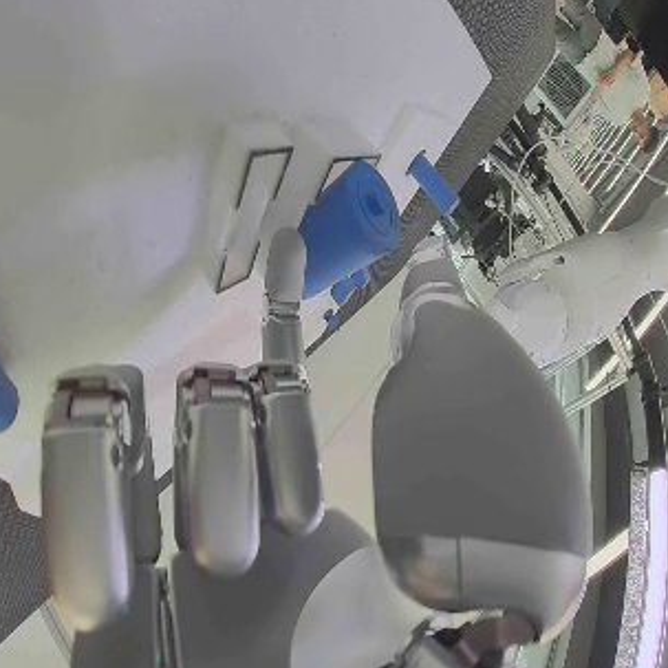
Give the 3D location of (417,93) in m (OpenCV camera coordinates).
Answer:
(0.053, -0.120, 0.159)

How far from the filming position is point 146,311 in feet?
0.380

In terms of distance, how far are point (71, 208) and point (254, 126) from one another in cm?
6.3

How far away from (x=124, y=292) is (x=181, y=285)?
3.0 centimetres

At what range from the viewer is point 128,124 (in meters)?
0.061

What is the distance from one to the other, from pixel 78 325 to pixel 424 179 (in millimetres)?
244

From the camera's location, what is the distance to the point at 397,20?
0.104m

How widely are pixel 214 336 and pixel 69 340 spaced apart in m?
0.099

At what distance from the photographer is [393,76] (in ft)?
0.430

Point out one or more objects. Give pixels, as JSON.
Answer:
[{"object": "board", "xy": [69, 76]}]

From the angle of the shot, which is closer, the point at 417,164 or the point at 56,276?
the point at 56,276

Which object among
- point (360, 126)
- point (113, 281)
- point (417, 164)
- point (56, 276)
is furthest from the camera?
point (417, 164)

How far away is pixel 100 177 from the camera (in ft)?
0.207

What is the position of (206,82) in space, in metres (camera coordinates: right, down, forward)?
(-0.037, -0.059, 0.070)

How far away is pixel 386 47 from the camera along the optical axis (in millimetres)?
112

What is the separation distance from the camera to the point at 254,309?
0.202 m

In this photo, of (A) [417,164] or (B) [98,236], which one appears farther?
(A) [417,164]

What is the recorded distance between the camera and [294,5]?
0.232ft
